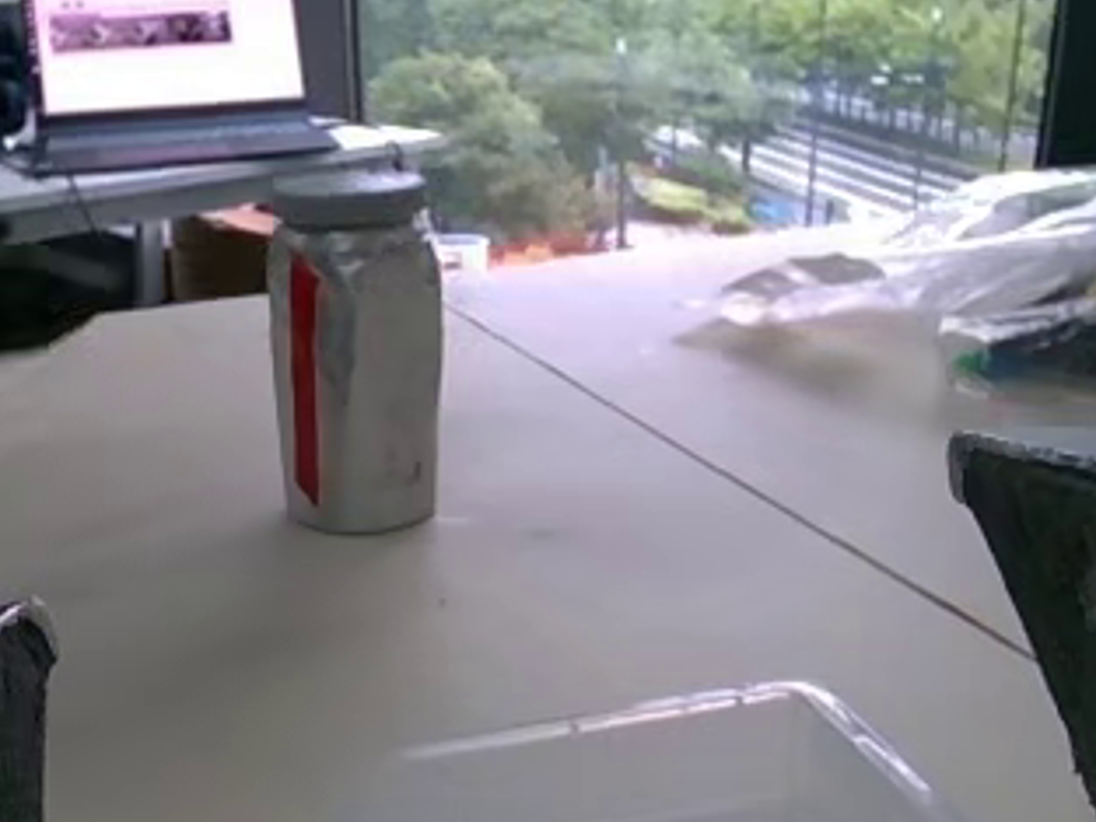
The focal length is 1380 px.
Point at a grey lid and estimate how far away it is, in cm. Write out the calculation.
Position in the image: (365, 194)
Endpoints: (274, 201), (425, 201)
Size in the image = 425 - 274 = 151 px
Real size ≈ 4.9 cm
Distance from the camera = focal length · real size / size in the image = 1380 · 4.9 / 151 = 44.8 cm
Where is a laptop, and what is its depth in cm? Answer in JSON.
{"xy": [162, 54], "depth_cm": 168.0}
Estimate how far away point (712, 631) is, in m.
0.381
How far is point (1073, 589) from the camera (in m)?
0.085
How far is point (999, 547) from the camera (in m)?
0.097
